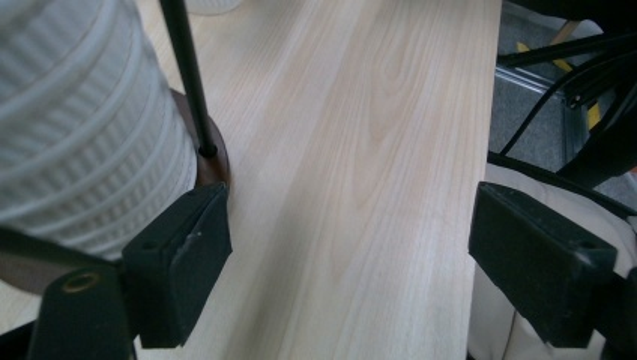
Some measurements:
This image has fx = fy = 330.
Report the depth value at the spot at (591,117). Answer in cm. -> 120.3 centimeters.
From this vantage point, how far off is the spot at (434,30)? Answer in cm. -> 24.4 centimeters.
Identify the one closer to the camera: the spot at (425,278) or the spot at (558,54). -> The spot at (425,278).
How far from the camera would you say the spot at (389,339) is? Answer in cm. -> 15.2 centimeters.
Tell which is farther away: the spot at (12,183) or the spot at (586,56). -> The spot at (586,56).
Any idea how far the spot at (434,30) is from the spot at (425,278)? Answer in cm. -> 18.4 centimeters.
